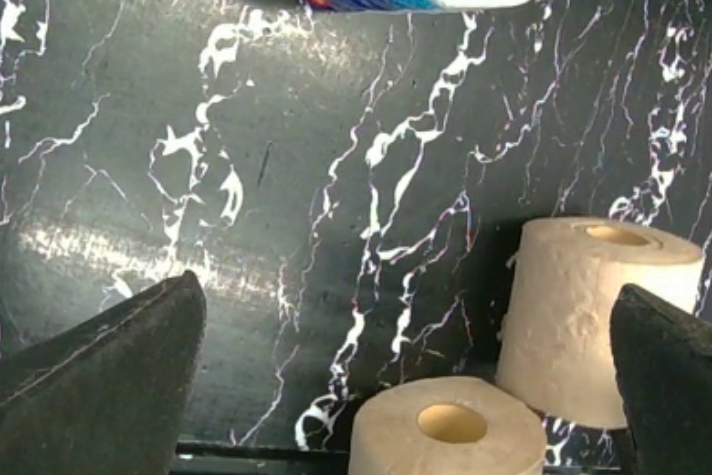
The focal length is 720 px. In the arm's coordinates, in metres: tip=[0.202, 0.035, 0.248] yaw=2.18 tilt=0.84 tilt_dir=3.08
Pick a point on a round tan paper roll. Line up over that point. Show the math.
Round tan paper roll: pixel (446, 452)
Where the gripper would land: (129, 140)
Offset right in the image: about 0.131 m
Offset up in the image: about -0.171 m
Image right, in the arm's axes = (cos(yaw), sin(yaw)) = (cos(2.18), sin(2.18)) = (-0.572, 0.820)
Image up, in the arm's axes = (-sin(yaw), cos(yaw)) = (-0.820, -0.572)
Move = offset right * image right + offset up * image up = 0.131 * (-0.572, 0.820) + (-0.171) * (-0.820, -0.572) = (0.065, 0.205) m
Target = tip + move = (0.202, 0.035) + (0.065, 0.205) = (0.267, 0.240) m
Length of the move = sqrt(0.065^2 + 0.205^2) = 0.215 m
Lined up before the move (within 0.02 m)? 0.215 >= 0.02, so no
